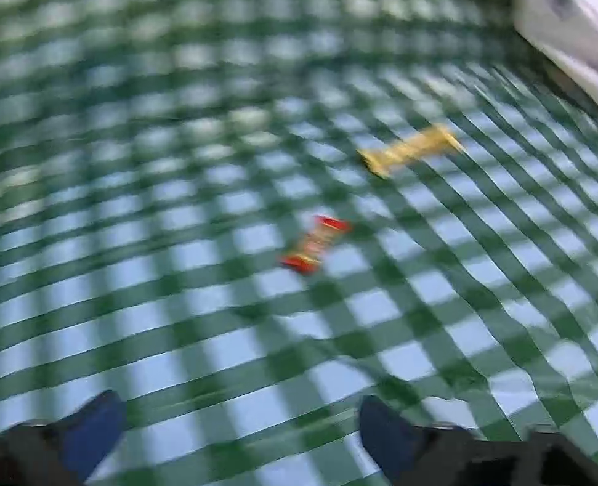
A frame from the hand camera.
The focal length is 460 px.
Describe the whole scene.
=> Two small wrapped items that look like candies lie apart on a checked cloth. Dark gripper fingers show at the bottom edge, and a pale object is partly visible in the top right corner. The picture is rather blurry.
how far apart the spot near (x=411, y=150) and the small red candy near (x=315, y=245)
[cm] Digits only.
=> 17.7
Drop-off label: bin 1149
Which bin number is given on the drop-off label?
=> The drop-off label gives bin 1149.
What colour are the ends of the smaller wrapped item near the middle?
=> Red.
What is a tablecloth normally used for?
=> It is used to cover and protect a table.
